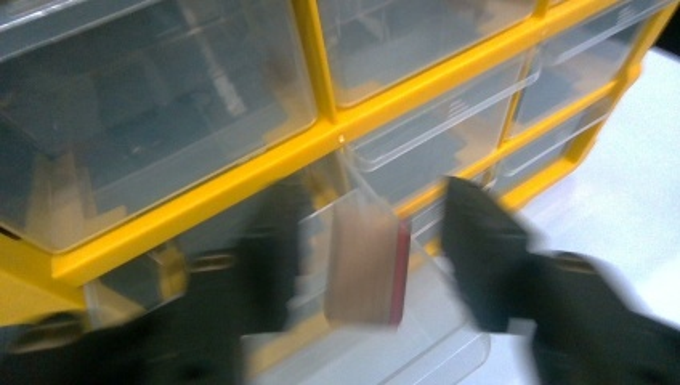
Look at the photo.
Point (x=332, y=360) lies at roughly 11.6 inches from the camera.
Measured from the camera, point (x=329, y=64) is 5.3 inches away.
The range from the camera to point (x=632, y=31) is 9.1 inches.
